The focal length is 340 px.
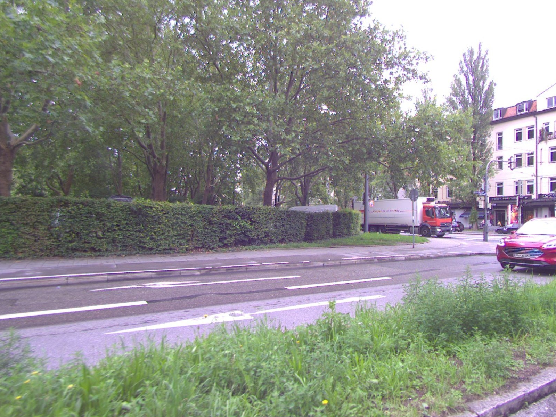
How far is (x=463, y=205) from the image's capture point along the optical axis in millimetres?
62446

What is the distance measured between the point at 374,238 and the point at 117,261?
1325 cm

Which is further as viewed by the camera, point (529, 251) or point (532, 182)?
point (532, 182)

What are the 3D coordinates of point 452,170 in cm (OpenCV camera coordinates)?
(925, -194, 1780)

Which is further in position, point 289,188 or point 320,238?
point 289,188

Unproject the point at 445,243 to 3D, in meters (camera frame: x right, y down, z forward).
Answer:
(9.25, 1.83, 18.58)

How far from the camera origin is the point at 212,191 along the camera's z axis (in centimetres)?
5262

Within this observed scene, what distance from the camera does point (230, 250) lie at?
13.5 m

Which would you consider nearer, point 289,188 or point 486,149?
point 289,188

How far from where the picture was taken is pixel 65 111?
1144 centimetres

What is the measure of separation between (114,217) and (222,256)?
3.83m

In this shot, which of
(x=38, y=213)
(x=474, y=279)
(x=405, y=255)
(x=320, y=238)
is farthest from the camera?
(x=320, y=238)

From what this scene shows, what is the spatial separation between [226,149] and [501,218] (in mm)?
62146

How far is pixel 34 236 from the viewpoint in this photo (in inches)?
433

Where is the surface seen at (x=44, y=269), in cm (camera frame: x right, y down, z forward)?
(-580, 145, 871)

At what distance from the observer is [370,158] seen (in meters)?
19.6

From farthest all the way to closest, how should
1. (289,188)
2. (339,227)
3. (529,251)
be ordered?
1. (289,188)
2. (339,227)
3. (529,251)

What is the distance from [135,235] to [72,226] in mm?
1904

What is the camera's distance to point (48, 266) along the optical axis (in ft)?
29.6

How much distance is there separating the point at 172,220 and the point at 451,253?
39.3 feet

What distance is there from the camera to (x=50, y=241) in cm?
1084

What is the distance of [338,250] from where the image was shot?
14.1 m

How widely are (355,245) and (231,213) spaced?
613cm
